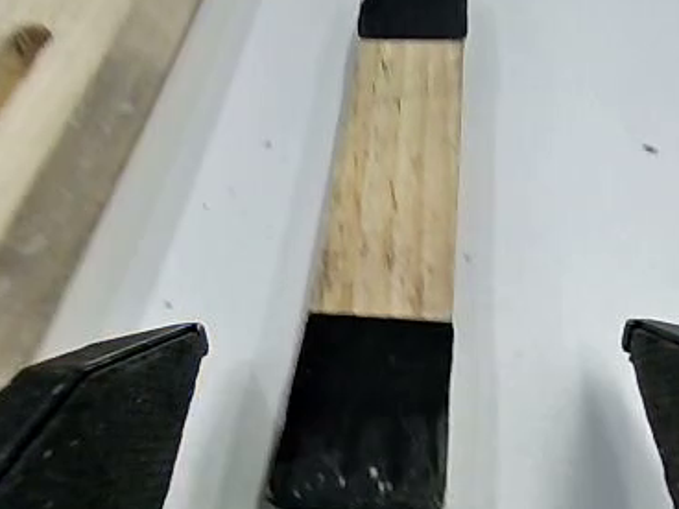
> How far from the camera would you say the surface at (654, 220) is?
11.9 cm
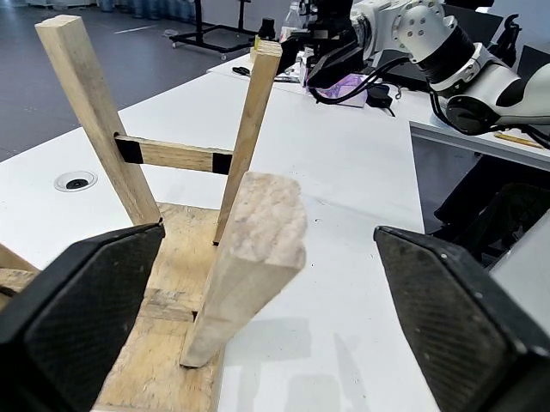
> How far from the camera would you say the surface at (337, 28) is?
30.2 cm
